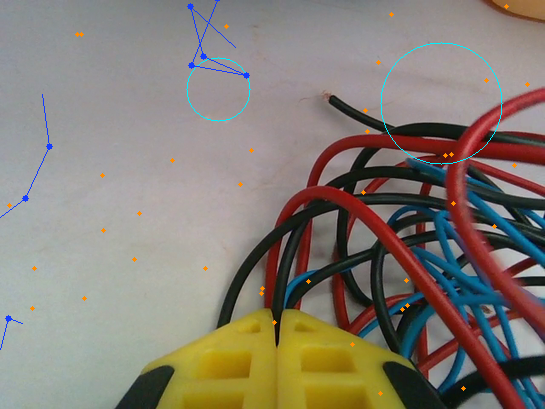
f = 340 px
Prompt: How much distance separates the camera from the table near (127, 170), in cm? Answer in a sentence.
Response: Seen from the camera, the table near (127, 170) lies at a depth of 9.4 centimetres.

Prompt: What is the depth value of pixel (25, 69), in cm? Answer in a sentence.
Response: The distance between the lens and pixel (25, 69) is 9.0 centimetres.

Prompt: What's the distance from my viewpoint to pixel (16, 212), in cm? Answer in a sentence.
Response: The picture puts pixel (16, 212) at a depth of 8.2 centimetres.

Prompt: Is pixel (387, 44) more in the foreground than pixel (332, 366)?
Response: nope

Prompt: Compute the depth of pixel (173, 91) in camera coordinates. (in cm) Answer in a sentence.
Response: Seen from the camera, pixel (173, 91) lies at a depth of 10.3 centimetres.

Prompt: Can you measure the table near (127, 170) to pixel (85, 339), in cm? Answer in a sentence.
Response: In the real scene, the table near (127, 170) and pixel (85, 339) are separated by 4.5 centimetres, point to point.

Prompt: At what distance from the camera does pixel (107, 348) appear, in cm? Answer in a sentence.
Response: The z-distance from the camera to pixel (107, 348) is 8.3 centimetres.

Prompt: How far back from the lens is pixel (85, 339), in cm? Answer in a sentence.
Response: Pixel (85, 339) is at a depth of 8.2 centimetres.

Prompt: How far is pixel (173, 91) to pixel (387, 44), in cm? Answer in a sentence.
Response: Between pixel (173, 91) and pixel (387, 44), the distance is 9.3 centimetres.

